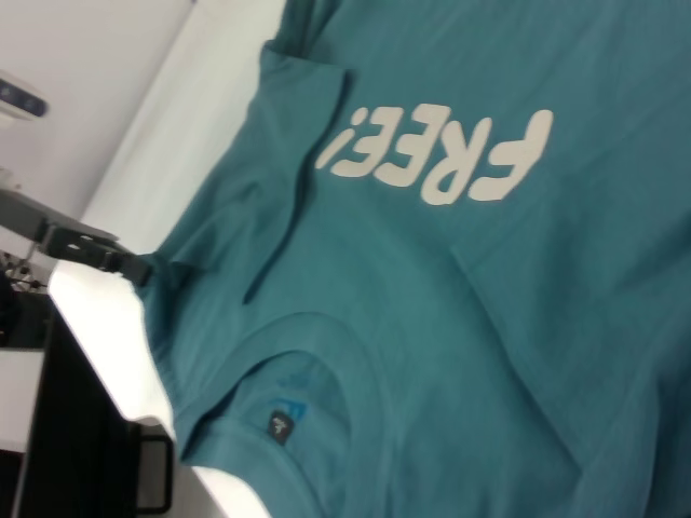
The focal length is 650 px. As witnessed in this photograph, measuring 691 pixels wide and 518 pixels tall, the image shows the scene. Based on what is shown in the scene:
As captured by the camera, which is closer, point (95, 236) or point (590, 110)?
point (590, 110)

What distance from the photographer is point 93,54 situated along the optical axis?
2.674ft

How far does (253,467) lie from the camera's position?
36.6 cm

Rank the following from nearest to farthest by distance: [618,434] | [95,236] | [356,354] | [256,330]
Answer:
1. [618,434]
2. [356,354]
3. [256,330]
4. [95,236]

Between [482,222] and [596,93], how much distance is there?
0.075m

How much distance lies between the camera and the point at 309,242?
417mm

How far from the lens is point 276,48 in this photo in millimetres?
530

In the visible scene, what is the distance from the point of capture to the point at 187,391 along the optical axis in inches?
17.76

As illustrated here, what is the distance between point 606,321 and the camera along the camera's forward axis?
24.5cm

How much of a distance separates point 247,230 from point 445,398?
23.7cm

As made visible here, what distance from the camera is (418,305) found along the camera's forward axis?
320 mm

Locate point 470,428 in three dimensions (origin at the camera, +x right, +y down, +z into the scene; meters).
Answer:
(0.049, 0.068, 0.269)

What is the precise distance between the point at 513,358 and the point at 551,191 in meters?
0.077

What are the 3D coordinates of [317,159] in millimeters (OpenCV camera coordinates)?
(-23, -71, 446)

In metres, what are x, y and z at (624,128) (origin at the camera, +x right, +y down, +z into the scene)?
(0.113, -0.055, 0.273)

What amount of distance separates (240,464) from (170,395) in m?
0.111

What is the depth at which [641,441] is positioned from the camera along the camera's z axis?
21.8cm

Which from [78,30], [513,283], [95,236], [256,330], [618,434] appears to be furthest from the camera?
[78,30]

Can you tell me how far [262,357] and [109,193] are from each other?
48.6 cm

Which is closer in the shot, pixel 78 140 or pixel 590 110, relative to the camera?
pixel 590 110

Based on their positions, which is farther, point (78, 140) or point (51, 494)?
point (78, 140)

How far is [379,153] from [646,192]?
0.586ft

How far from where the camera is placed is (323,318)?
375mm
